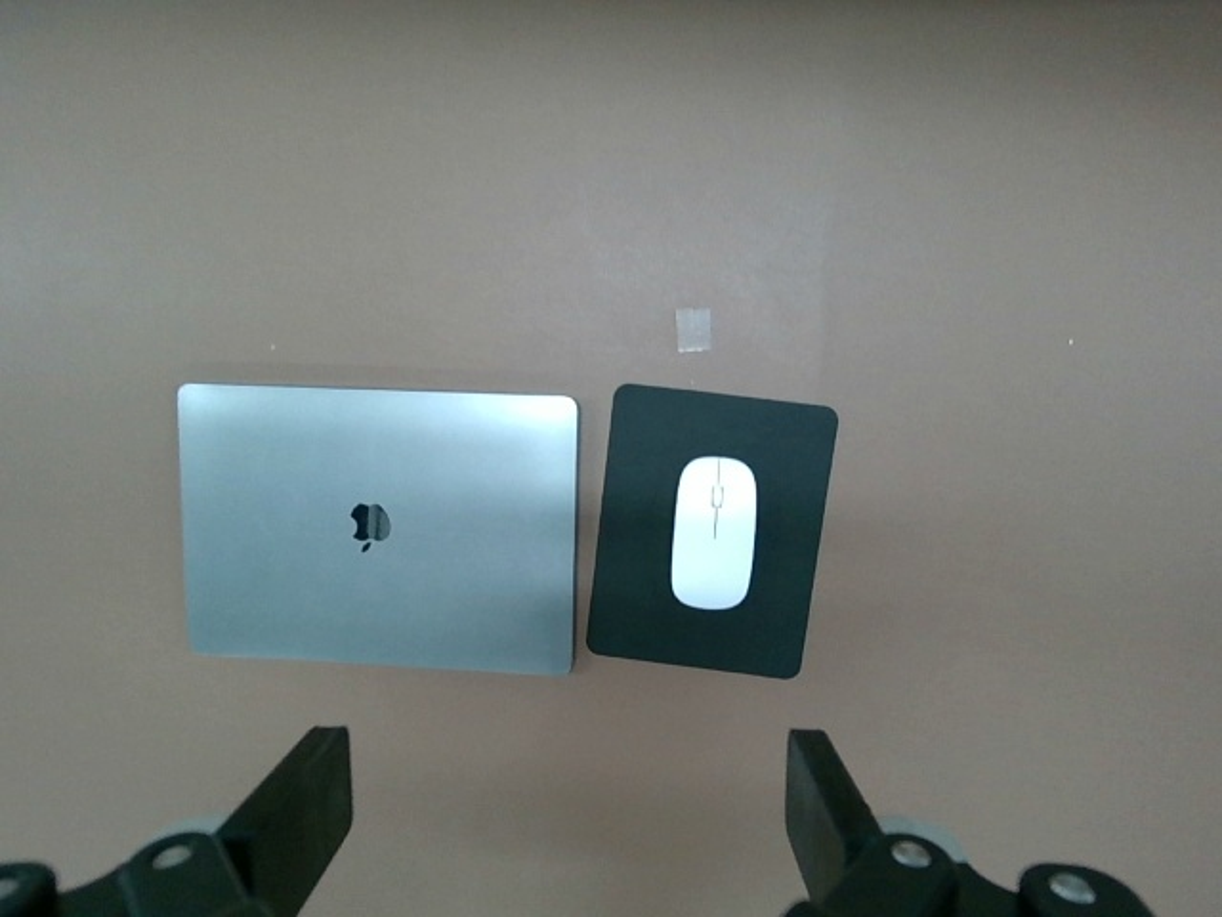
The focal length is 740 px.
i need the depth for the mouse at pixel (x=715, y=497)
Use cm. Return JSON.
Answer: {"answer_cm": 54.3}
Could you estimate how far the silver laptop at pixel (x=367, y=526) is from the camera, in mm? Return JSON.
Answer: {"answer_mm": 552}
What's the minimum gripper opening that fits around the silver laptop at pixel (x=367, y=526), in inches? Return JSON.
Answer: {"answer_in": 8.2}
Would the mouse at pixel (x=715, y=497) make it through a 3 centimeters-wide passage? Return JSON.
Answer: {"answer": false}
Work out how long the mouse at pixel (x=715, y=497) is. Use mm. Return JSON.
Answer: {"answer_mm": 115}
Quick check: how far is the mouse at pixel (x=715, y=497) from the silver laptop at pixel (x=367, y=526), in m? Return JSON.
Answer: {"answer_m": 0.259}
